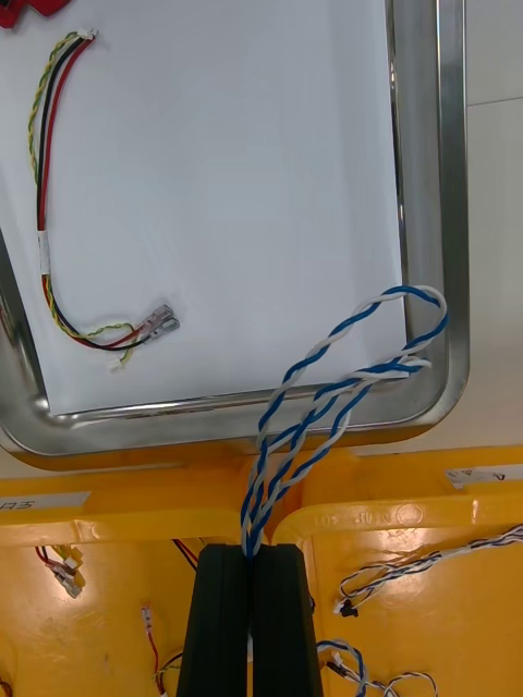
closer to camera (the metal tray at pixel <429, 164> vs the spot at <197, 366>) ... metal tray at pixel <429, 164>
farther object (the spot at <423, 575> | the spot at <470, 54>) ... spot at <423, 575>
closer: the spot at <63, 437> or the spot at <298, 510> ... spot at <298, 510>
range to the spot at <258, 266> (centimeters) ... 22.9
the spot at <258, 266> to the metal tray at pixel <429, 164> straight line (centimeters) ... 9.3
